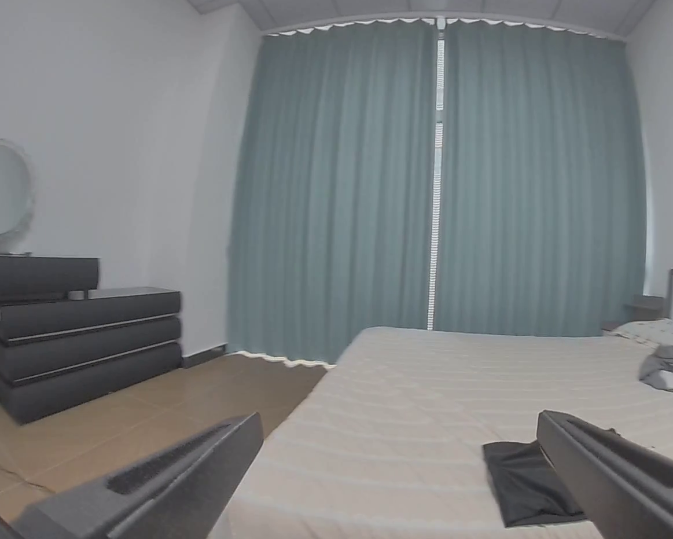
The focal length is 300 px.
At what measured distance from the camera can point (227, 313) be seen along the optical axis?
8.227ft

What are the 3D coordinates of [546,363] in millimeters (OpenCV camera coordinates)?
(845, 393, 1004)

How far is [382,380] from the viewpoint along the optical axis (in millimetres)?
901

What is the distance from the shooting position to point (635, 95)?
1459 mm

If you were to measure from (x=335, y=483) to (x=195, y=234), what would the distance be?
2.049m

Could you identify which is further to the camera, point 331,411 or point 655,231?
point 655,231

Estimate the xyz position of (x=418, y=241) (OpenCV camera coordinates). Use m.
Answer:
(0.569, -0.196, 2.043)

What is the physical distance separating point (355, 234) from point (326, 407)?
160.3cm

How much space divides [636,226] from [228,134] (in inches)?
128.86

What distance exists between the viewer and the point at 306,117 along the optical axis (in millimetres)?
2295

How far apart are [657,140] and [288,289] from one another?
3.080 metres

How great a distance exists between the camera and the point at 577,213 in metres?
1.684

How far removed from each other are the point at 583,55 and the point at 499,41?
735mm

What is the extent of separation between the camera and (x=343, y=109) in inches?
86.74

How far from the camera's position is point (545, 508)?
0.296 m

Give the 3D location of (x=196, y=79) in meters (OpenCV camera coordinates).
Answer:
(-1.149, -1.463, 2.071)

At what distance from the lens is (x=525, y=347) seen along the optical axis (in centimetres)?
127.4

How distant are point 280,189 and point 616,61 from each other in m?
3.058

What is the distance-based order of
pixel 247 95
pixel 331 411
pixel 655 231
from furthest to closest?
1. pixel 247 95
2. pixel 655 231
3. pixel 331 411

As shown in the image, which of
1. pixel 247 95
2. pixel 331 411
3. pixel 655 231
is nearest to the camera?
pixel 331 411

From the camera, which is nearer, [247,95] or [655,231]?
[655,231]

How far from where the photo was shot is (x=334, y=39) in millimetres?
2237
